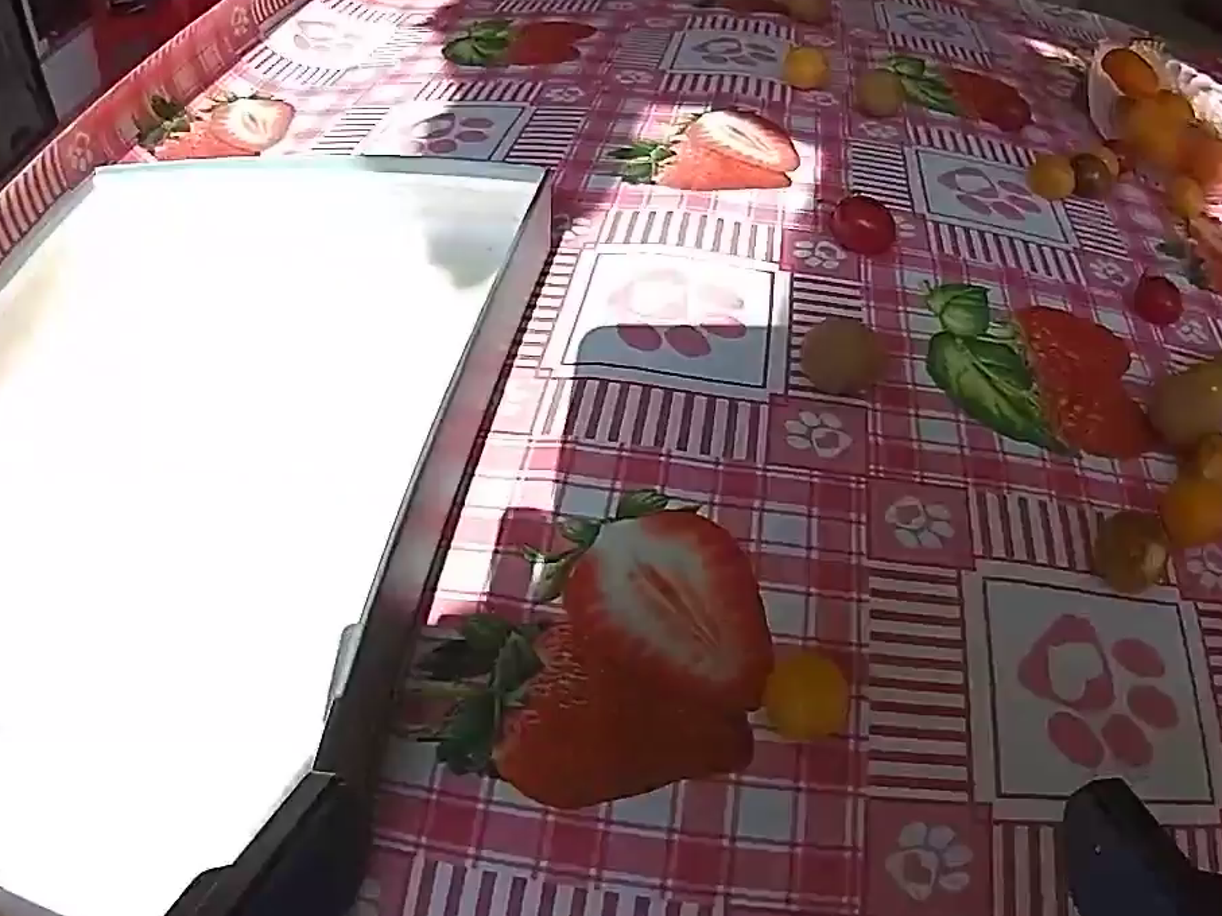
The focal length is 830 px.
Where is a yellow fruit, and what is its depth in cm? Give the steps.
Location: (810, 694)
Opposite edges: (806, 651), (806, 740)
Span in pixels = 740 - 651 = 89 px
True span ≈ 2.0 cm
Depth = focal length · true span / span in pixels = 830 · 2.0 / 89 = 18.7 cm
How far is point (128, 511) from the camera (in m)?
0.199
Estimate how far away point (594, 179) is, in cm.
31.6
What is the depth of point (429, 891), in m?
0.158
